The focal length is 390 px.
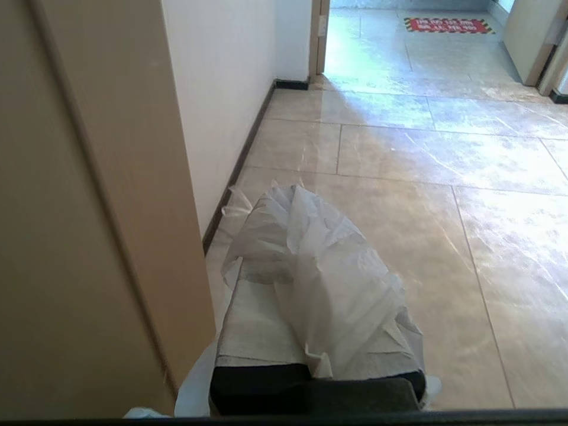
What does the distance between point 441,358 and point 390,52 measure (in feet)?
7.050

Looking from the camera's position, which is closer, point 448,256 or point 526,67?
point 448,256

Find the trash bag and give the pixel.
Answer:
(342, 295)

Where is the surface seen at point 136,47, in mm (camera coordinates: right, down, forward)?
(-128, -145, 328)

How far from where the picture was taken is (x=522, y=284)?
3.494 ft

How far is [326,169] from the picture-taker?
147.4 centimetres

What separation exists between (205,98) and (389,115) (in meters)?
1.075

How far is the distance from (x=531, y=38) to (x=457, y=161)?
3.670 feet

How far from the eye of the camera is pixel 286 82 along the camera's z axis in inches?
80.92

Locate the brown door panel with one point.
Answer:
(22, 207)

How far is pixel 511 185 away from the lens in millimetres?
1415

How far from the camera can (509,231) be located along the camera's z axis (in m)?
1.226

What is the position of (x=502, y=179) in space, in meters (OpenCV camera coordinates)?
(0.775, -0.119, 1.440)

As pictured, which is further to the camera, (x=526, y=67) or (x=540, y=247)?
(x=526, y=67)

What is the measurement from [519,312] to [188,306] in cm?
85.2

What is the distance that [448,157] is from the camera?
5.084ft

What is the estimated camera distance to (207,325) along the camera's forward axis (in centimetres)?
66.5

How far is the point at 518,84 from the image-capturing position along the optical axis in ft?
6.950

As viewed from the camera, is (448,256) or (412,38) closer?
(448,256)
